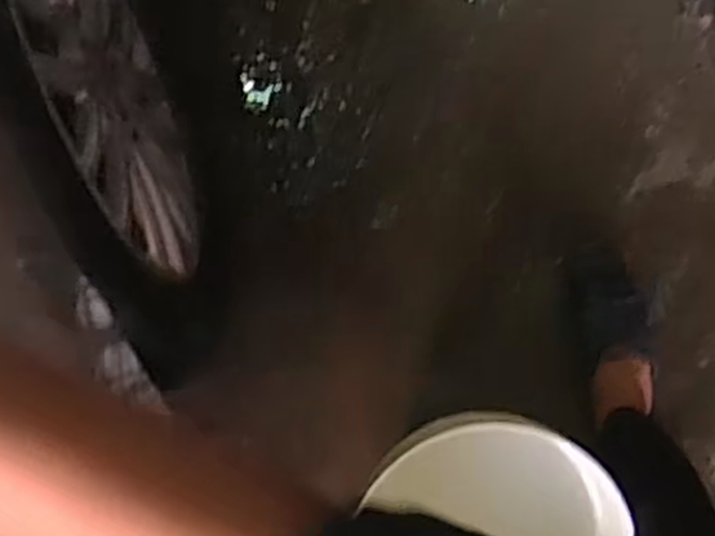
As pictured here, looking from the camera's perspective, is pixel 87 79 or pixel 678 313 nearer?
pixel 87 79

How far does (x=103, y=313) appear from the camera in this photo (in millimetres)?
608

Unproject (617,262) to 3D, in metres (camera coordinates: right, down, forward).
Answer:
(0.351, -0.008, 1.185)

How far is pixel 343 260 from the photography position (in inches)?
47.99

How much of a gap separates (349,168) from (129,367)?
2.089ft

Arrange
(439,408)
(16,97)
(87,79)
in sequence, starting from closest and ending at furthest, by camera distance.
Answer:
(16,97) → (87,79) → (439,408)

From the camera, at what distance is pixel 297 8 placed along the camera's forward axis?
120.0 cm

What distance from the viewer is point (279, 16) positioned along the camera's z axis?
1.200 m

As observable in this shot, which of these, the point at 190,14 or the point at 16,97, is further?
the point at 190,14

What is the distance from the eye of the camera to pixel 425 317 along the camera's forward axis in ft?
3.915

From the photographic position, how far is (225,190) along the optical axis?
120.9 centimetres

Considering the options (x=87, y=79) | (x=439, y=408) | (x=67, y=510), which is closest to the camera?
(x=67, y=510)

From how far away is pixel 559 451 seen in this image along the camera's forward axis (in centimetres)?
102.9

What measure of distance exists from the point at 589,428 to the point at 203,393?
1.581ft

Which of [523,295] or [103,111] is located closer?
[103,111]

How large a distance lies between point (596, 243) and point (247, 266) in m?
0.460

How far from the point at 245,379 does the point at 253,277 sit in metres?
0.133

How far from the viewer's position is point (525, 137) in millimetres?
1188

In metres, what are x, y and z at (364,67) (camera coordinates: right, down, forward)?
(0.015, -0.254, 1.212)

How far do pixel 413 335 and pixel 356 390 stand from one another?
0.341 feet

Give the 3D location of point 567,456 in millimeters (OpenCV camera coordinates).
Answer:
(251, 226, 1044)

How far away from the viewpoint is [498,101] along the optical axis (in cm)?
119.1

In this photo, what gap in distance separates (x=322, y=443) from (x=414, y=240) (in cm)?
29.1
